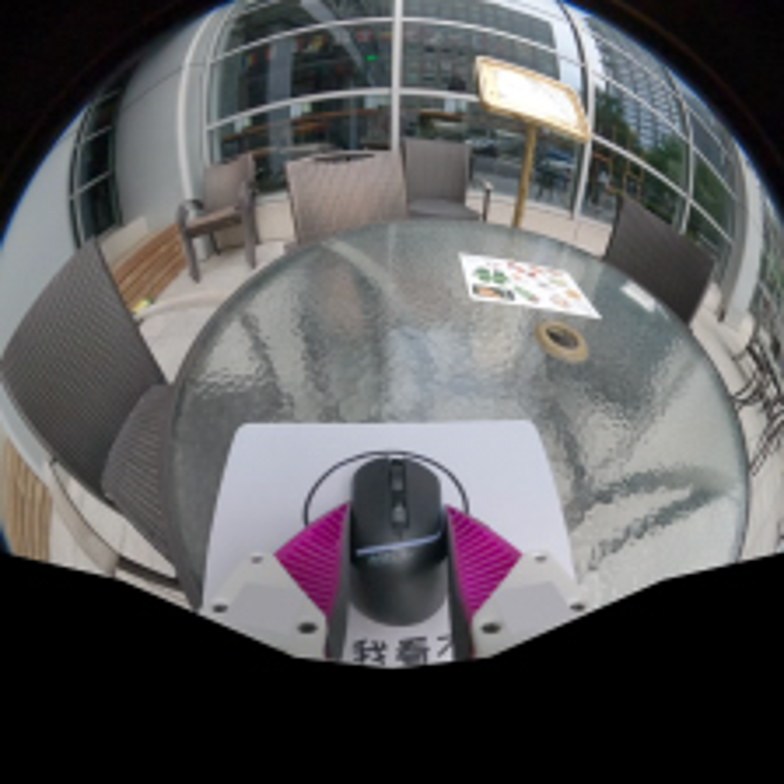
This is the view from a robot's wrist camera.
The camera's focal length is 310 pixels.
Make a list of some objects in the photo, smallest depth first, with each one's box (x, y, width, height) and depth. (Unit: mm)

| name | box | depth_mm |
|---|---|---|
| tape roll | [536, 322, 52, 42] | 337 |
| sticker sheet | [462, 256, 140, 62] | 435 |
| brown wicker chair | [287, 150, 119, 95] | 1019 |
| brown wicker chair | [402, 136, 92, 84] | 1899 |
| brown wicker chair | [175, 154, 84, 126] | 1922 |

